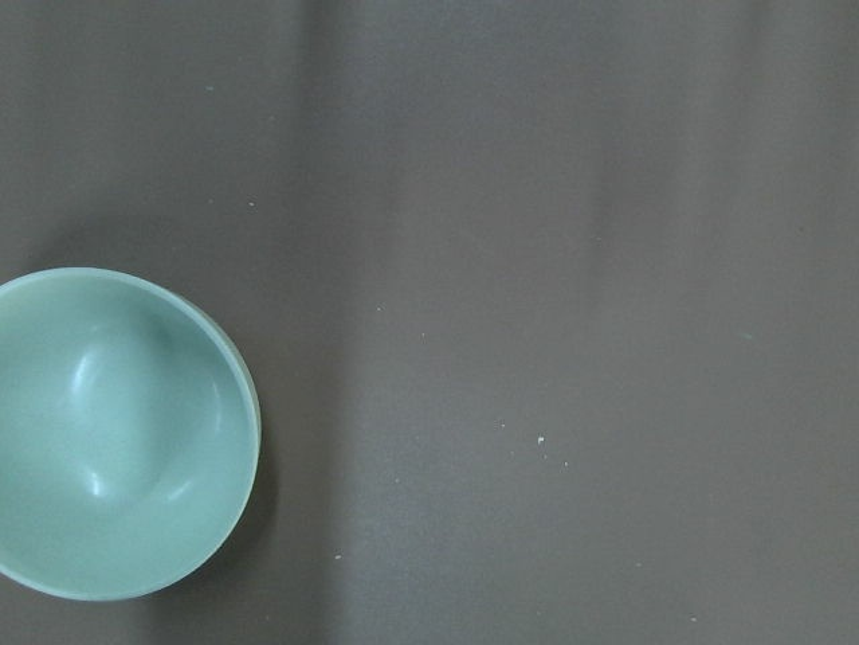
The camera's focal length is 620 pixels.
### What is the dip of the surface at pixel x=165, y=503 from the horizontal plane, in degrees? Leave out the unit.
46

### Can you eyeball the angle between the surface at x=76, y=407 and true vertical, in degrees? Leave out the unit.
70

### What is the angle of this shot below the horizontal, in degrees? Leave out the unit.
84

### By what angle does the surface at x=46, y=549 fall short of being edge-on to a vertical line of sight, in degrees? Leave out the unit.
22

